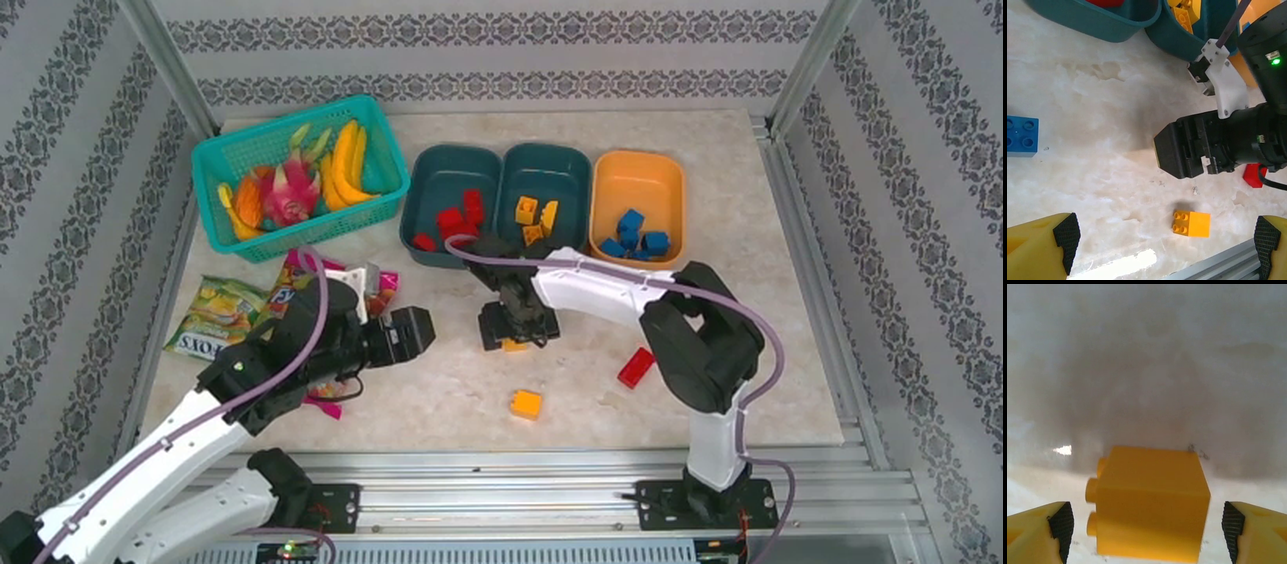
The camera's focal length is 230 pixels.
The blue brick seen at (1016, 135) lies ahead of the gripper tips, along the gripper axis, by 10.9cm.
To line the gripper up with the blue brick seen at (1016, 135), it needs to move 13.0cm to the left.
